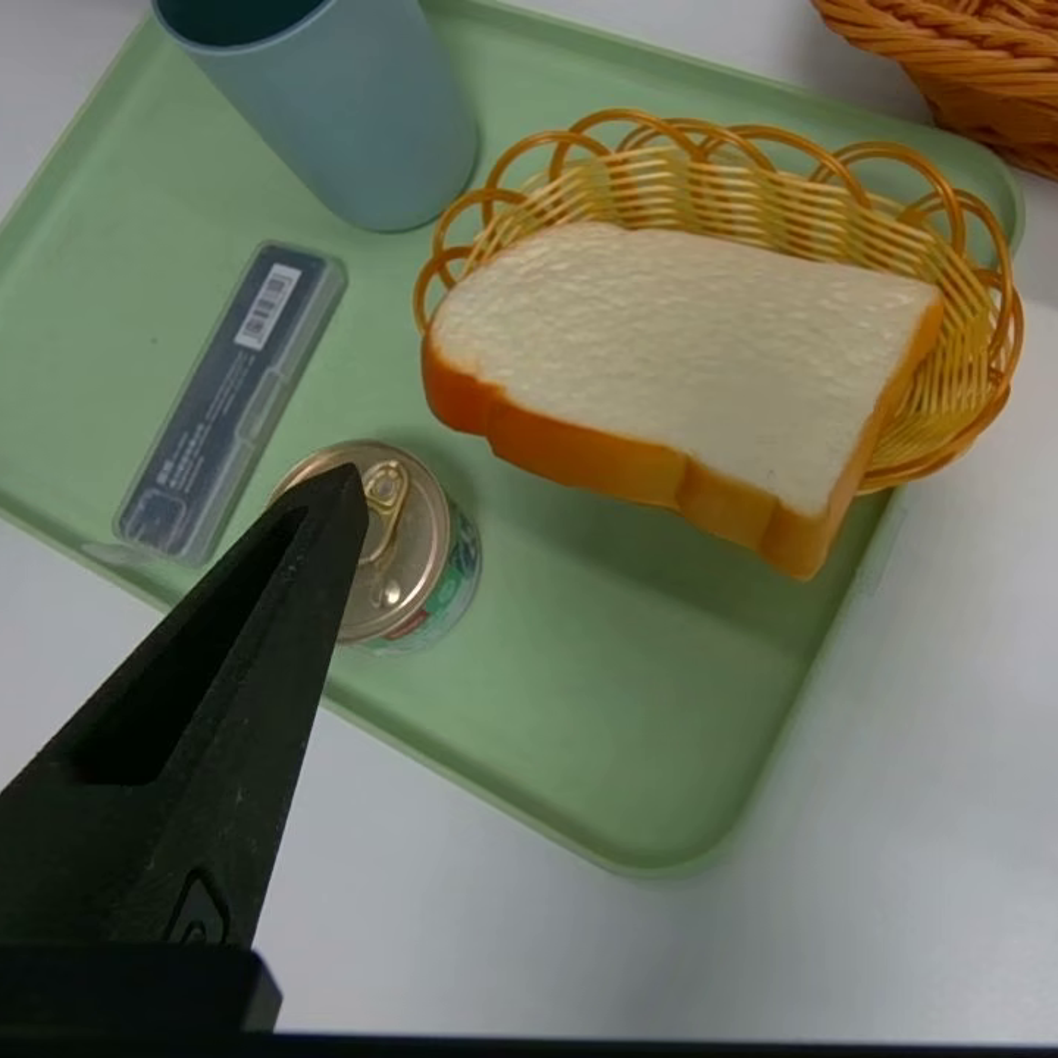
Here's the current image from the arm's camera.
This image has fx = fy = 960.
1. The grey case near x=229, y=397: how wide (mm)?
Best guess: 37 mm.
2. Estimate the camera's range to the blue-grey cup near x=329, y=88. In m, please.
About 0.290 m from the camera.
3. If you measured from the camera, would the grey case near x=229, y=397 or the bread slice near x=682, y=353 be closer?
Going with the bread slice.
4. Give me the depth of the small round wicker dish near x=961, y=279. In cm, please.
Approximately 27.9 cm.
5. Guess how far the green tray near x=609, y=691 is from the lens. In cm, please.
30.6 cm, roughly.
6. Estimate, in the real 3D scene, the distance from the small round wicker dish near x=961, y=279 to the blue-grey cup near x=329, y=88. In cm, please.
Somewhere around 19.9 cm.
